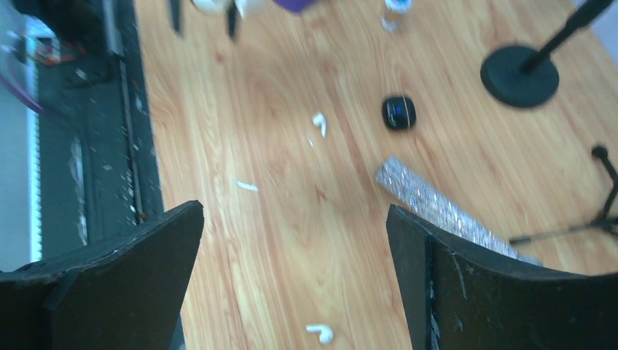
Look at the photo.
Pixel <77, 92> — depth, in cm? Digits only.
46
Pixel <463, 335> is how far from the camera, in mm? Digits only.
76
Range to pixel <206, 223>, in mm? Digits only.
403
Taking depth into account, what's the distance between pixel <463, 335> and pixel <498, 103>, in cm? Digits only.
48
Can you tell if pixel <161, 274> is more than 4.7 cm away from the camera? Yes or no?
Yes.
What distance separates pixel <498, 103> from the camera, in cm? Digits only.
46
